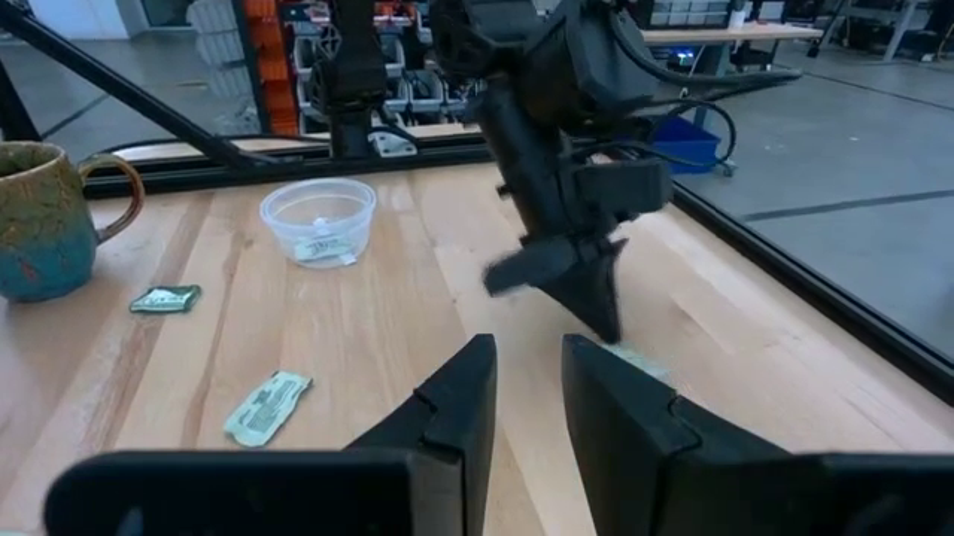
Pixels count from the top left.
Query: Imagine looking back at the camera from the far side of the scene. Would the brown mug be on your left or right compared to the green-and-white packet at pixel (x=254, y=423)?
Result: right
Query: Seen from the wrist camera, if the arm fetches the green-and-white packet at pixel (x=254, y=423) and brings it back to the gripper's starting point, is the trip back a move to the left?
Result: no
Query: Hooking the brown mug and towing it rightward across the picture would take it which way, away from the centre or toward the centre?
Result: toward the centre
